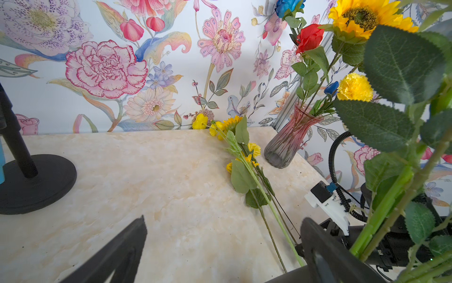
Query: To push the yellow pompom flower at pixel column 355, row 89 away from the bloom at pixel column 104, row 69, should I put my hand on the left or right side of the yellow pompom flower at pixel column 355, row 89, as seen from the camera?
Result: Left
Query: If arms enter from the left and right edges of the photo and the nearer arm always does the grasp, should the right arm take the bloom?
Result: No
